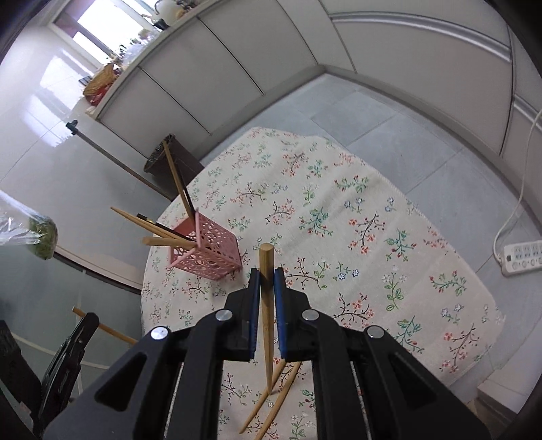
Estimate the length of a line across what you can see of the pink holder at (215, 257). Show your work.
Actual span ≈ 9.5 cm
Edges: (200, 276), (214, 222)
Apparent span = √((214 - 200)² + (276 - 222)²) = 56 px
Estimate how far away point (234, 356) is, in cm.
6.5
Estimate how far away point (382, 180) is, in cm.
27.1
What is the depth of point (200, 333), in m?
0.065
